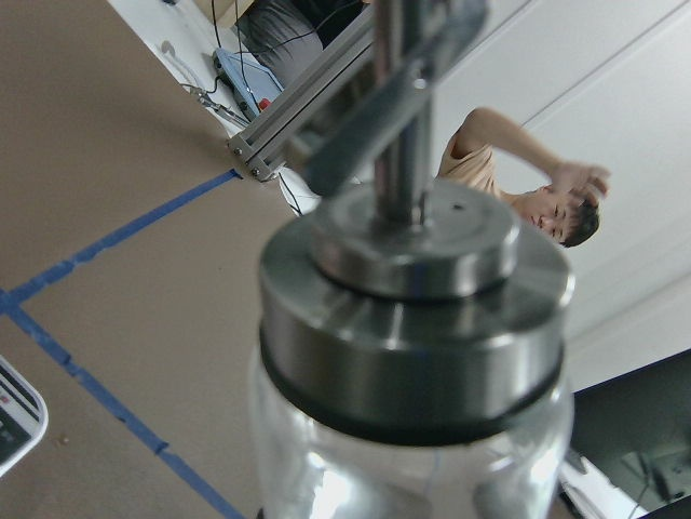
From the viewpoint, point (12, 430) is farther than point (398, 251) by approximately 2 in.
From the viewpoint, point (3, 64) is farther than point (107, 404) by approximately 4 in.
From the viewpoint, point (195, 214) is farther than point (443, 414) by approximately 12 in.
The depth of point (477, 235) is 8 in.
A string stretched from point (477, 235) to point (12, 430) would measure 9 in.
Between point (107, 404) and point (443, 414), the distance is 9 in.
